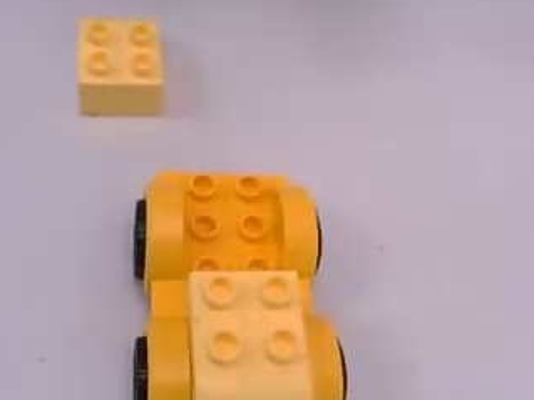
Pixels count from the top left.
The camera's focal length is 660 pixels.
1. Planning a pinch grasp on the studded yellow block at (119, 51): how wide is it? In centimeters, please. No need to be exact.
3 centimeters.
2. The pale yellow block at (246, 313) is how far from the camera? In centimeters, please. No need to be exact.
18 centimeters.
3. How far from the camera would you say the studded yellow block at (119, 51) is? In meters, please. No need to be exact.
0.26 meters.
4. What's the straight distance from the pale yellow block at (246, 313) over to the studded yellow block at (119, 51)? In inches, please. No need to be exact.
5 inches.
